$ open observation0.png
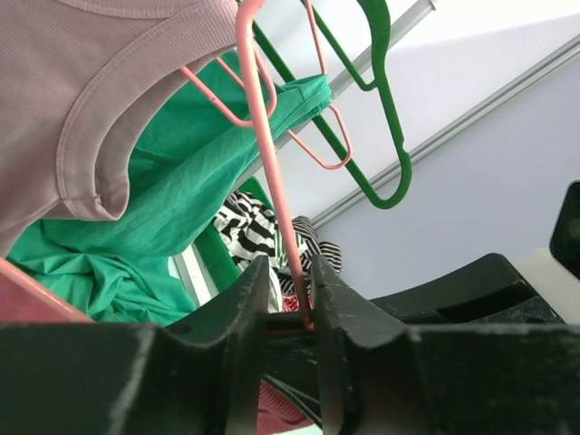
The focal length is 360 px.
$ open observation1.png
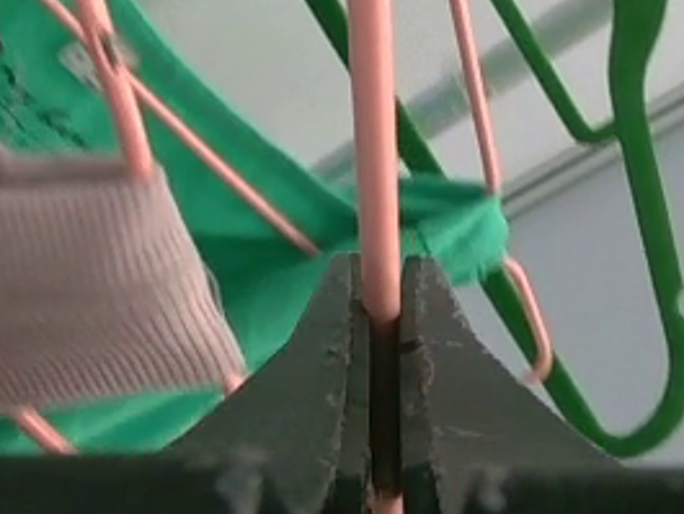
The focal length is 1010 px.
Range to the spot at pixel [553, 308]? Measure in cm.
104.9

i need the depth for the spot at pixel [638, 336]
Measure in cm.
99.6

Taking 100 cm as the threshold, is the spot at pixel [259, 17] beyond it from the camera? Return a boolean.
false

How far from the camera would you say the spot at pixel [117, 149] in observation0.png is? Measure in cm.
26.1

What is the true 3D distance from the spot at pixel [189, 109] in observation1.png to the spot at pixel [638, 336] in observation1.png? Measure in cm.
78.7

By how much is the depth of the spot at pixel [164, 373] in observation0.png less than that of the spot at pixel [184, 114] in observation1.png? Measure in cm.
26.2

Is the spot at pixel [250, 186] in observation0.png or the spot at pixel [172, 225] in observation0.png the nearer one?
spot at pixel [172, 225] in observation0.png

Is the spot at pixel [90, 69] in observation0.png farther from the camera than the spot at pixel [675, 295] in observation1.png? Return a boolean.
false

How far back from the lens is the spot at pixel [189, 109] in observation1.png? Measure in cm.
29.7

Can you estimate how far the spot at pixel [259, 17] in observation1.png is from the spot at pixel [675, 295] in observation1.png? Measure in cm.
37.6

